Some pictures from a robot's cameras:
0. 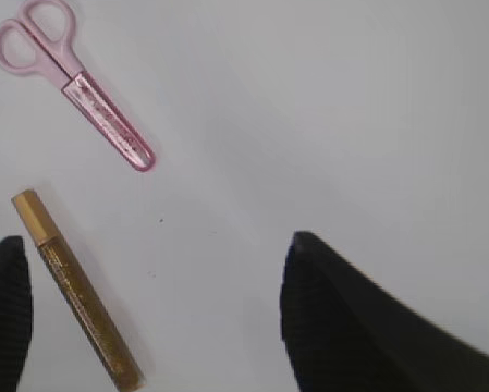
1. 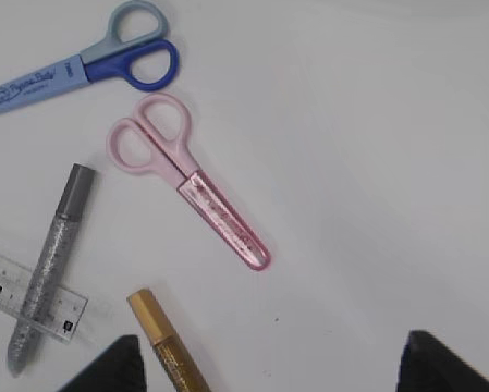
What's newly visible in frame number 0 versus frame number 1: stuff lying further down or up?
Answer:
down
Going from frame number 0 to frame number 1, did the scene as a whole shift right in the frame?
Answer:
yes
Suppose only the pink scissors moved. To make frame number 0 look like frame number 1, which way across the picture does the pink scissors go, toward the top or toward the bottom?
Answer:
toward the bottom
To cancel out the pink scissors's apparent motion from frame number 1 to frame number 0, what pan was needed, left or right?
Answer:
left
